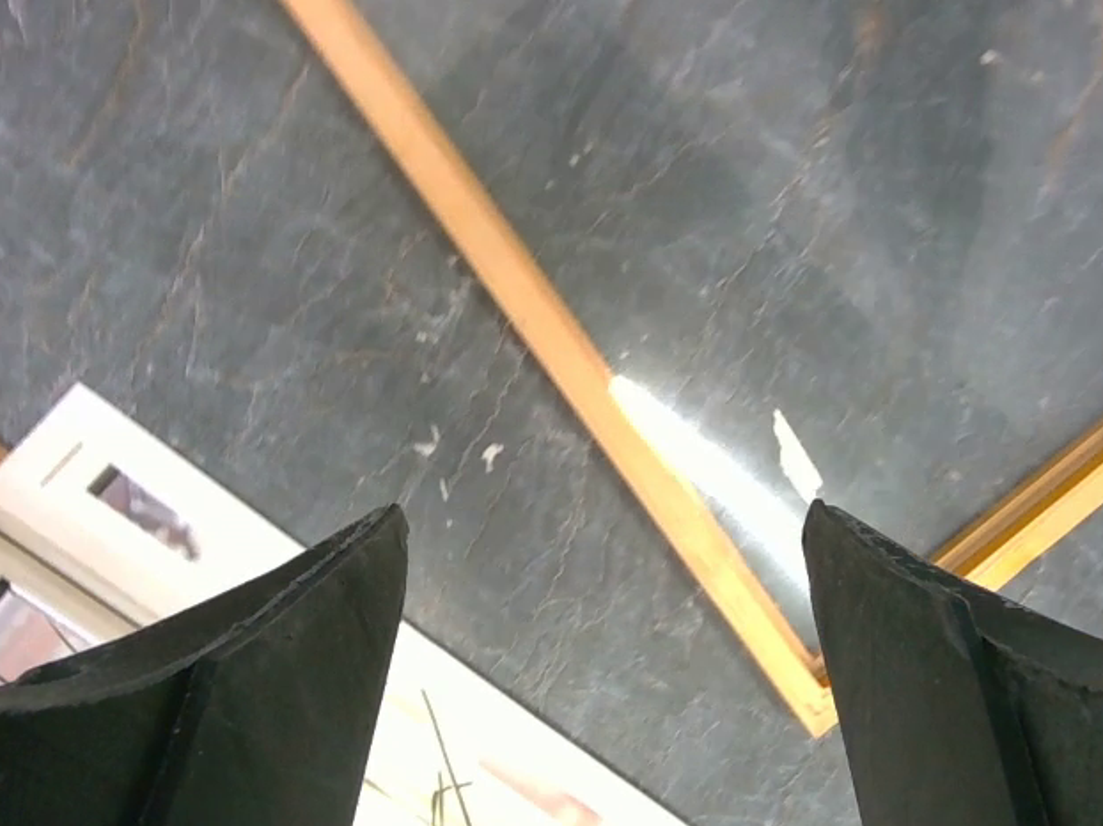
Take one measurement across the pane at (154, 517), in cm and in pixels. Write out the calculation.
Real size ≈ 4.3 cm
Edges: (100, 478), (199, 549)
Apparent size = √((199 − 100)² + (549 − 478)²) = 122 px
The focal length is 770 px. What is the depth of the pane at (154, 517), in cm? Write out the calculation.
Distance from the camera = focal length × real size ÷ apparent size = 770 × 4.3 ÷ 122 = 27.1 cm
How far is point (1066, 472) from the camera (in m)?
0.334
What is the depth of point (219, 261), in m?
0.278
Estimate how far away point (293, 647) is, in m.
0.095
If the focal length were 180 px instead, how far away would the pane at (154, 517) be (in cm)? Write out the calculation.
Distance from the camera = focal length × real size ÷ apparent size = 180 × 4.3 ÷ 122 = 6.3 cm
